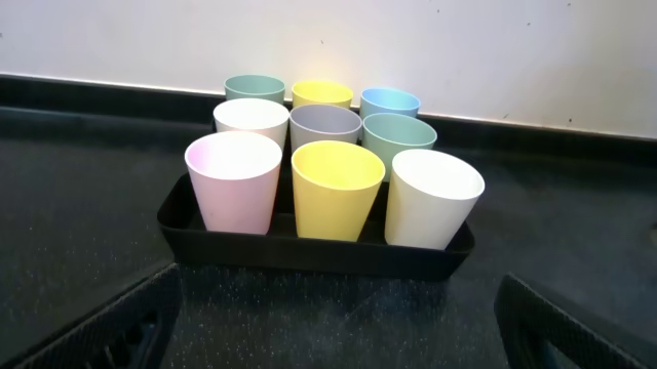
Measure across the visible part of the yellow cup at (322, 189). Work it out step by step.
Physical size ≈ 6.7 cm
Edges: (292, 187), (376, 193)
Size in the image = √((376 − 292)² + (193 − 187)²) = 84 px
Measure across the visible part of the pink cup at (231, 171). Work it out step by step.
Physical size ≈ 8.7 cm
Edges: (227, 231), (234, 132)
Size in the image = √((234 − 227)² + (231 − 132)²) = 99 px
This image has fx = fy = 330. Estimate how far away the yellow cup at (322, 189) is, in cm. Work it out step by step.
Distance = focal length × physical size / size in the image = 330 × 6.7 / 84 = 26.3 cm
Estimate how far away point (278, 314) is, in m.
0.251
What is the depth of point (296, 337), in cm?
23.6
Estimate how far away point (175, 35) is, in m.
0.492
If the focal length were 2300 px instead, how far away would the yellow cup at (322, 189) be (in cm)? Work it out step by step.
Distance = focal length × physical size / size in the image = 2300 × 6.7 / 84 = 183.5 cm
